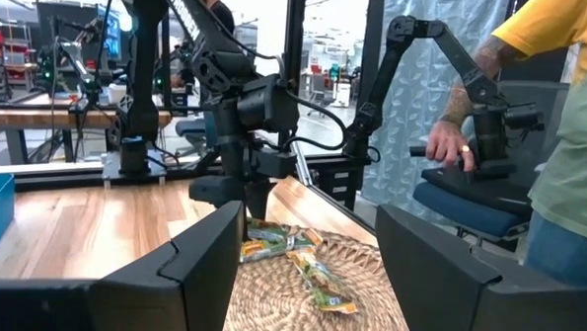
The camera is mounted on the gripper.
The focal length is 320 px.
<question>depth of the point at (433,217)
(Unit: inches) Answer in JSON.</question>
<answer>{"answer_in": 85.9}</answer>
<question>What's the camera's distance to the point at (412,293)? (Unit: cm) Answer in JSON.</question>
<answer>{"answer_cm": 8.4}</answer>
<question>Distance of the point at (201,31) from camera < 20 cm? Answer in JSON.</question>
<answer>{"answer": false}</answer>
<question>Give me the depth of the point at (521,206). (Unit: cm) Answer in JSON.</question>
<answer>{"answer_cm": 156.2}</answer>
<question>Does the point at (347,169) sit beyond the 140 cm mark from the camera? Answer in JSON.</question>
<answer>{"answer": false}</answer>
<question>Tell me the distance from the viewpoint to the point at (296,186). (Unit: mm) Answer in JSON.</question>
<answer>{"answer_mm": 783}</answer>
